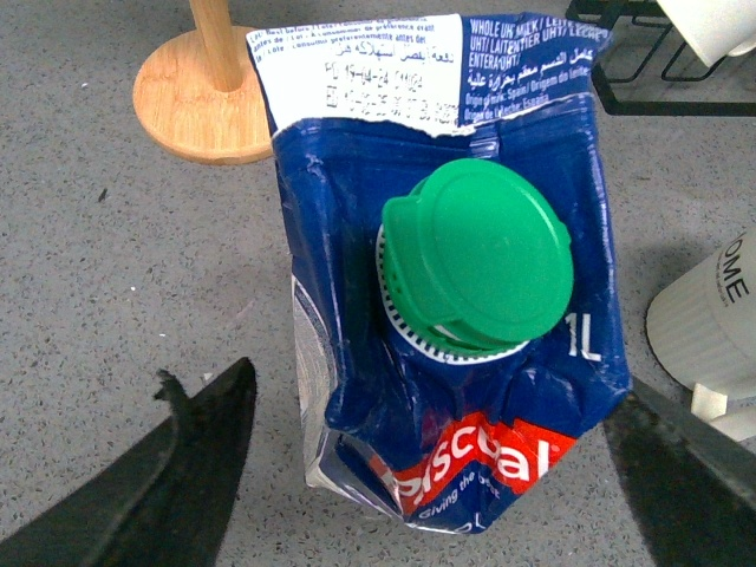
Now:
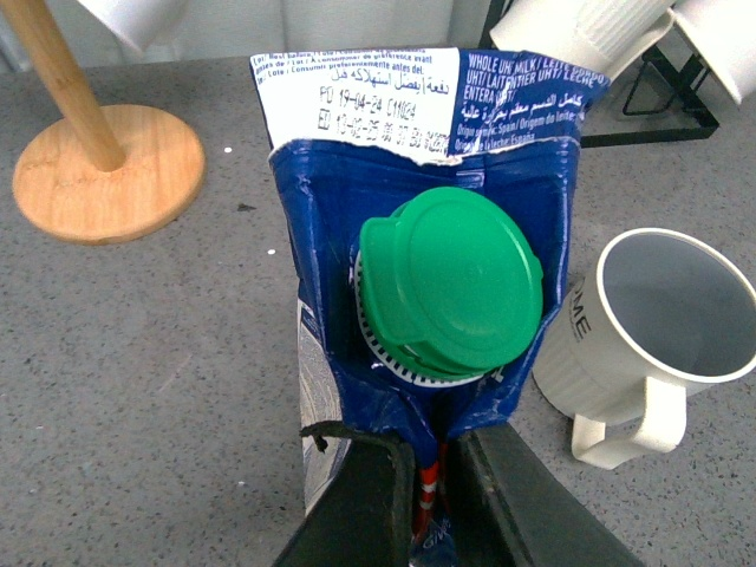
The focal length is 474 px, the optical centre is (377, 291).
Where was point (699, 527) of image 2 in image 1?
out of view
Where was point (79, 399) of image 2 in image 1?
[199, 312]
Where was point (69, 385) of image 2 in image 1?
[189, 298]
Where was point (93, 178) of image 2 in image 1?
[211, 97]
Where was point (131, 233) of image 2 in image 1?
[248, 155]
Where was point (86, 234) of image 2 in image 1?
[205, 152]
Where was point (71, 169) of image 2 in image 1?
[190, 86]
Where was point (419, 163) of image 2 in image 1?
moved
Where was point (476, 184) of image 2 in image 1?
moved
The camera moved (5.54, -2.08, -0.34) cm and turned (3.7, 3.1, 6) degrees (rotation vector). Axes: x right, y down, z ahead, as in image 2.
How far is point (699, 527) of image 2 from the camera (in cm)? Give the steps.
Match in image 1: out of view, so can't triangulate
Estimated depth ≈ 25.9 cm
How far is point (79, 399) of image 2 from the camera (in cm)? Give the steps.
Match in image 1: (199, 312)
Lens distortion: small
Without the rotation = (199, 312) rotated by (-3.7, -3.1, -6) degrees = (173, 364)
Parallax in x = 173 − 79 = 94 px
Pixels from centre = 173 − 377 = -204 px
Depth = (focal length × move right − pixels from centre × move ahead) ÷ parallax = (474 × 5.54 − (-204) × (-0.34)) ÷ 94 = (2625.96 − 69.36) ÷ 94 = 2556.6 ÷ 94 = 27.2 cm
